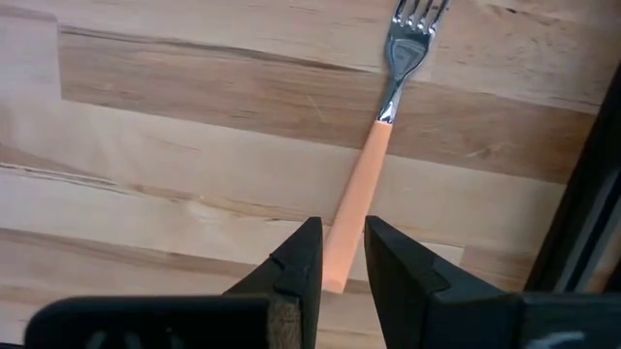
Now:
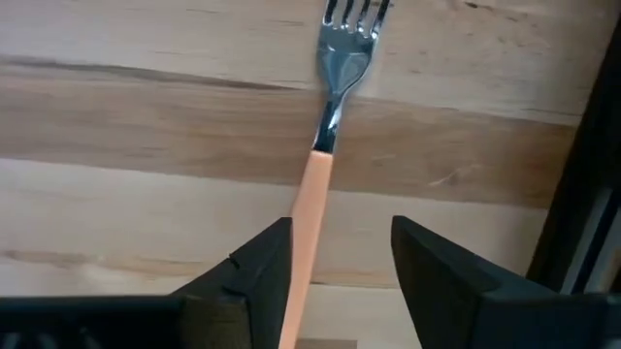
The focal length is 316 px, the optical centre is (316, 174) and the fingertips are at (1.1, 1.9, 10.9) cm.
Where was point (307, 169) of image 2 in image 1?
[370, 136]
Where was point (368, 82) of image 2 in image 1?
[423, 69]
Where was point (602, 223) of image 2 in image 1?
[608, 200]
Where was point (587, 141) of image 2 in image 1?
[599, 131]
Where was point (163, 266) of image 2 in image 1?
[247, 207]
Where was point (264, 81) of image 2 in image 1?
[343, 64]
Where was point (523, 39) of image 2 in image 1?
[553, 39]
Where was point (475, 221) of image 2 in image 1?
[502, 190]
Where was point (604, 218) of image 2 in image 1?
[611, 196]
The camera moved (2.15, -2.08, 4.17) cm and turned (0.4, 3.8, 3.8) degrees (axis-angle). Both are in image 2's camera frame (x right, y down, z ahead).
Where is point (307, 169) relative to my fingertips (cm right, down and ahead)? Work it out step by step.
Match in image 1: (370, 136)
Lens distortion: small
Corrected for the turn = (370, 136) rotated by (-0.4, -3.8, -3.8) degrees = (346, 136)
Parallax in x = 346 - 307 = 39 px
Pixels from centre = 346 - 316 = 30 px
Depth = (focal length × move right - pixels from centre × move ahead) / parallax = (316 × 2.15 - 30 × 4.17) / 39 = (679.4 - 125.1) / 39 = 554.3 / 39 = 14.2 cm
Right of the camera = (x - centre x) × depth / focal length = (307 - 316) × 14.2 / 316 = -0.4 cm
Down from the camera = (y - centre y) × depth / focal length = (169 - 174) × 14.2 / 316 = -0.2 cm
Offset = (right, down, depth) - fingertips = (-0.4, -0.2, 14.2) - (1.1, 1.9, 10.9) = (-1.5, -2.1, 3.3) cm
Is that point where the fingertips would close? no
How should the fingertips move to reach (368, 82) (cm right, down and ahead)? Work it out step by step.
Match in image 1: (423, 69)
Lens distortion: small
Corrected for the turn = (423, 69) rotated by (-0.4, -3.8, -3.8) degrees = (393, 67)
Parallax in x = 393 - 368 = 25 px
Pixels from centre = 393 - 316 = 77 px
Depth = (focal length × move right - pixels from centre × move ahead) / parallax = (316 × 2.15 - 77 × 4.17) / 25 = (679.4 - 321.09) / 25 = 358.31 / 25 = 14.3 cm
Right of the camera = (x - centre x) × depth / focal length = (368 - 316) × 14.3 / 316 = 2.4 cm
Down from the camera = (y - centre y) × depth / focal length = (82 - 174) × 14.3 / 316 = -4.2 cm
Offset = (right, down, depth) - fingertips = (2.4, -4.2, 14.3) - (1.1, 1.9, 10.9) = (1.3, -6.1, 3.4) cm
Is that point where the fingertips would close? no
